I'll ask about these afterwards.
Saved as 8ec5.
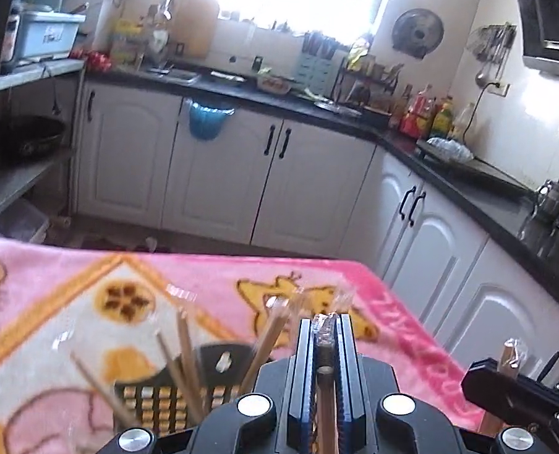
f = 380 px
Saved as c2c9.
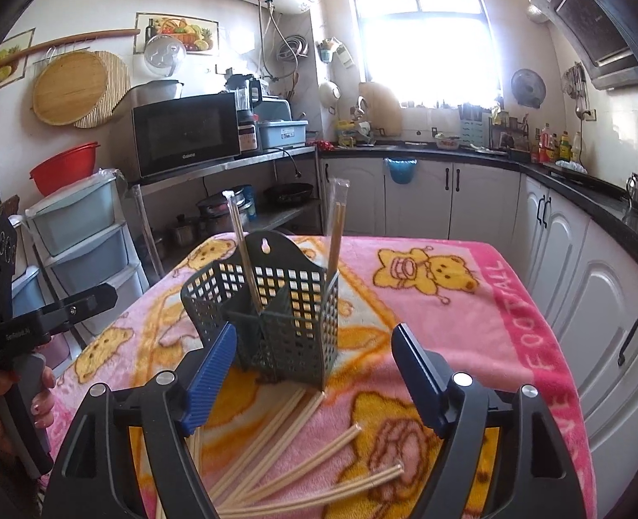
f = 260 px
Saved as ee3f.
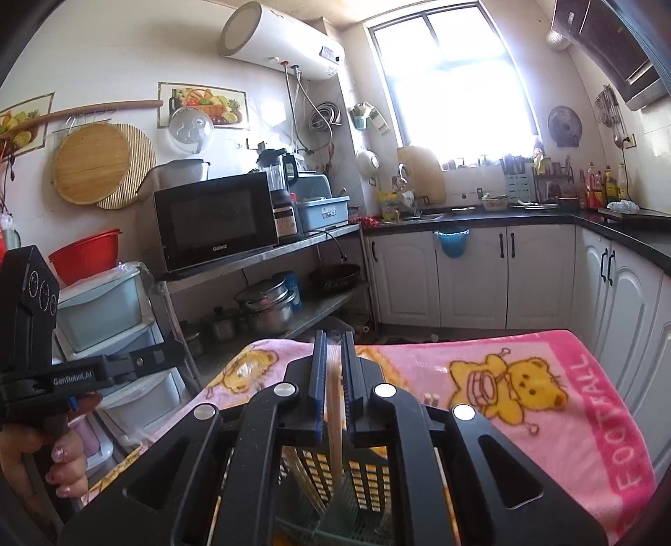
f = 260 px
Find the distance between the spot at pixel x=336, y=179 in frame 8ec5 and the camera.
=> 160.7 cm
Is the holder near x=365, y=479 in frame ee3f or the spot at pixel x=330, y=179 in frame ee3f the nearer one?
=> The holder near x=365, y=479 in frame ee3f
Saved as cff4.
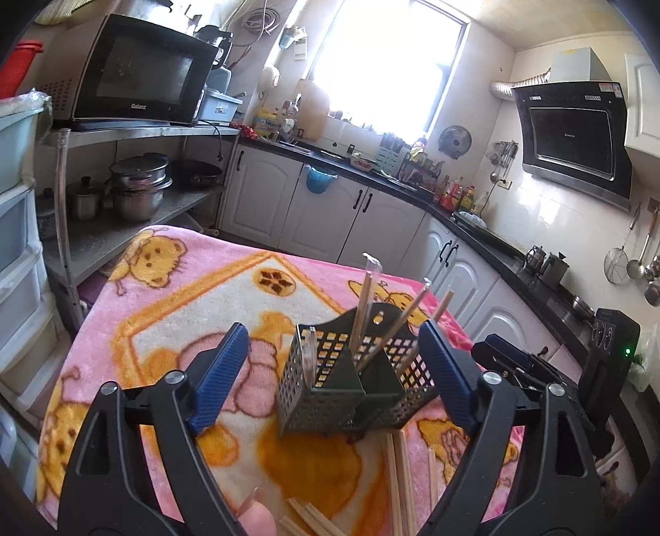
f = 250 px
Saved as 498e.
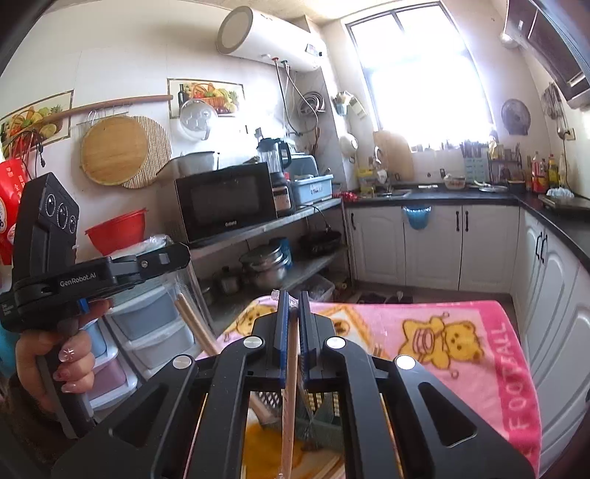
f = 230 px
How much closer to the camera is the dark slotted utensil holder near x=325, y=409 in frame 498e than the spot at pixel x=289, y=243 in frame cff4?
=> 138.5 cm
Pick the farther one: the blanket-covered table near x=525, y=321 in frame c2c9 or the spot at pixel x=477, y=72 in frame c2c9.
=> The spot at pixel x=477, y=72 in frame c2c9
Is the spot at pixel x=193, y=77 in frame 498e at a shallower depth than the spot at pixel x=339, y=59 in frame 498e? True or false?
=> True
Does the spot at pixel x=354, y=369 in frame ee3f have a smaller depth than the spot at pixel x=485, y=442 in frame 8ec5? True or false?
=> False
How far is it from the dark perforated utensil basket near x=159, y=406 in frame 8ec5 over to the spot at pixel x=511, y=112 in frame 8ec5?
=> 181.3 cm
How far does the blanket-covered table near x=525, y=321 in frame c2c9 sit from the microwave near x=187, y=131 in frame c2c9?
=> 104.8 cm
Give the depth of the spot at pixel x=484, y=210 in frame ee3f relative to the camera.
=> 140.4 cm
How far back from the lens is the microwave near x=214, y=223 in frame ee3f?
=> 73.6 cm
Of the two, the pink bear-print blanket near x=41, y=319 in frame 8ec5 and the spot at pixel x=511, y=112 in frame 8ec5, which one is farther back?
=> The spot at pixel x=511, y=112 in frame 8ec5
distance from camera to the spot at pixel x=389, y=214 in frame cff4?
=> 153.7 cm
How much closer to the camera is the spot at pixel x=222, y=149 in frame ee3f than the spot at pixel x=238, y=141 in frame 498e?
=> 20.1 cm
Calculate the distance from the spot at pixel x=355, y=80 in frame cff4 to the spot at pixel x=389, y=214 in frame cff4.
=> 121.6 cm
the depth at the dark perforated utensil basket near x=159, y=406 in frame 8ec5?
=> 26.8 cm
